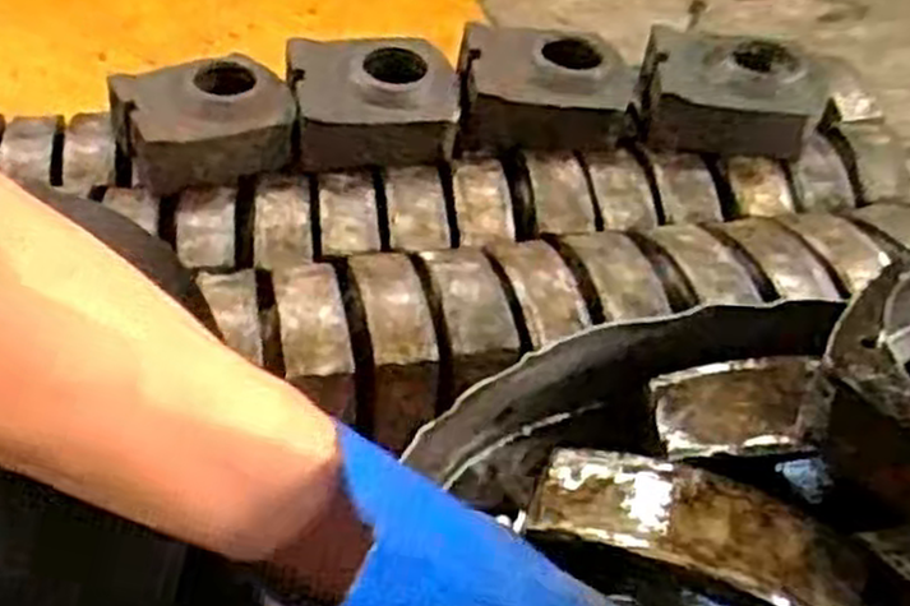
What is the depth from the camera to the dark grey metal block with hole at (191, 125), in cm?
113.9
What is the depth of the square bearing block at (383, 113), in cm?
116.4
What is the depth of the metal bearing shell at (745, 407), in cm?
55.1
